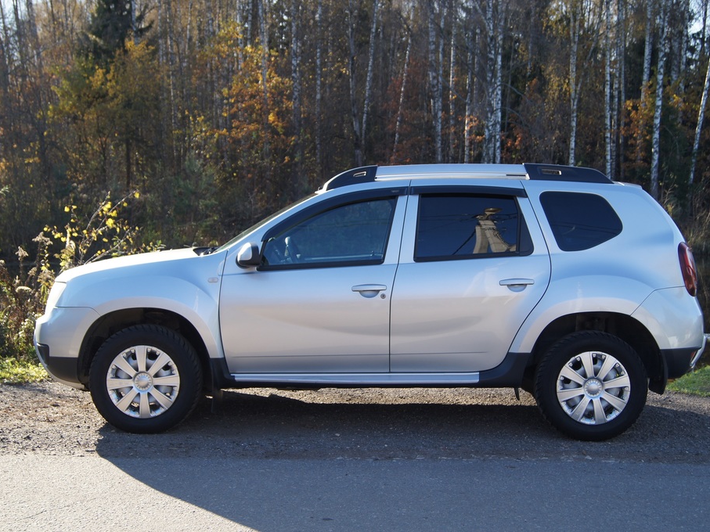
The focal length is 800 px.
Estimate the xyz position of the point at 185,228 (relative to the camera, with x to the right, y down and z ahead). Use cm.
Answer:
(-615, -135, 2904)

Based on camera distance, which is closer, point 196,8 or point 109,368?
point 109,368

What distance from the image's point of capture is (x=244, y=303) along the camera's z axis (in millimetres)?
5950

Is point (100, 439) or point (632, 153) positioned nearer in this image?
point (100, 439)

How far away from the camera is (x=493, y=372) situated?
5939mm

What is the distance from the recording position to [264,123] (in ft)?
115

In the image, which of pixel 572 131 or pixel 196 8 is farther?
pixel 196 8

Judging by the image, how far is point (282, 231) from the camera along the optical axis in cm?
615

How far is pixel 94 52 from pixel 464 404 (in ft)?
117

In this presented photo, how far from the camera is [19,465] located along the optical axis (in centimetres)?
526

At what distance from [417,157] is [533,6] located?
42.8 ft

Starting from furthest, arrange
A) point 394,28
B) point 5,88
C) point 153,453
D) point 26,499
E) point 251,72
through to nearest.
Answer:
1. point 394,28
2. point 251,72
3. point 5,88
4. point 153,453
5. point 26,499

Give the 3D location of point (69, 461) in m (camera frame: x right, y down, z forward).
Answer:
(-1.90, 1.30, 5.34)

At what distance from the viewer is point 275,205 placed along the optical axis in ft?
113

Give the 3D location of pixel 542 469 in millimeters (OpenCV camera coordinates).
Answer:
(1235, 1335, 5211)

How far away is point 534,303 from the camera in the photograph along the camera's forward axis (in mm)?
5850

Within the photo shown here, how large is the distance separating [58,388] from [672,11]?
32.6 metres

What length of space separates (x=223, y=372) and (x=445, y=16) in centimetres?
2738

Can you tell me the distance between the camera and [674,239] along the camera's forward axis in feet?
19.5

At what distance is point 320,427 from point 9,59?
1097 inches

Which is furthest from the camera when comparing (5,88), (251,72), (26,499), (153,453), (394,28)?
(394,28)

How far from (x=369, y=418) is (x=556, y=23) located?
33.3m

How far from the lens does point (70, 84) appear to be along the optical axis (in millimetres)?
36213
